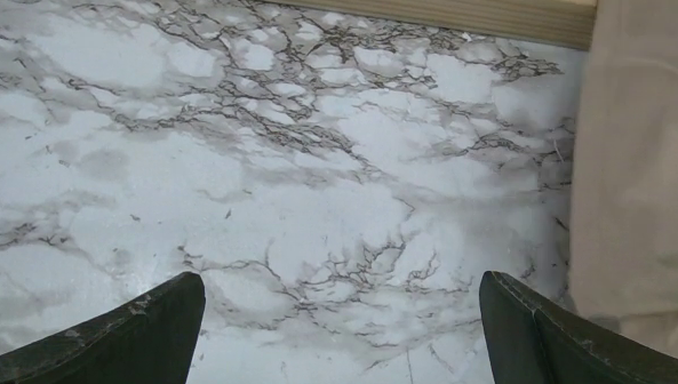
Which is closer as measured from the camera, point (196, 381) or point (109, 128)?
point (196, 381)

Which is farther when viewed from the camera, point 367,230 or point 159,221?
point 367,230

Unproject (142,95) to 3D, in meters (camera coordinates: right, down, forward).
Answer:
(-0.129, -0.063, 0.336)

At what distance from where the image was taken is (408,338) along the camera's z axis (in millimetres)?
325

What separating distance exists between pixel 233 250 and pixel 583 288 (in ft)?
0.729

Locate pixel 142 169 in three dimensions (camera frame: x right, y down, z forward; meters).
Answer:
(-0.124, -0.014, 0.321)

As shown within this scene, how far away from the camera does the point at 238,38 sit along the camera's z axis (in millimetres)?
364

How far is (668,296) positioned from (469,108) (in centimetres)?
19.6

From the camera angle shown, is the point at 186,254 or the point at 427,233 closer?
the point at 186,254

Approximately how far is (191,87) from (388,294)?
0.193 meters

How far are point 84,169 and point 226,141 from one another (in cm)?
8.8

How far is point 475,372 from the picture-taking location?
1.074 feet

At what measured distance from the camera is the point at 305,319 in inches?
12.39

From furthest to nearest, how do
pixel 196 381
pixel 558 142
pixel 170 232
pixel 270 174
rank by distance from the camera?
pixel 558 142
pixel 270 174
pixel 170 232
pixel 196 381

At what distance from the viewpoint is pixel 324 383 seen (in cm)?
30.5

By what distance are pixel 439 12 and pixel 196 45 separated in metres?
0.184

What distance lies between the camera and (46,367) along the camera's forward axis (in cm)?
7.8

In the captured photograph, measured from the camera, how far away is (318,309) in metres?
0.318

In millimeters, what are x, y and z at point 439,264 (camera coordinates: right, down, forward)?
(71, 52, 345)

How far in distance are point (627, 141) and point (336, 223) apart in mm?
193

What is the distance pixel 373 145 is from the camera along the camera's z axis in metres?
0.361

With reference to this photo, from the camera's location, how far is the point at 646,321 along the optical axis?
0.277 m

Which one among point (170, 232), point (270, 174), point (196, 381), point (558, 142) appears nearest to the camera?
point (196, 381)
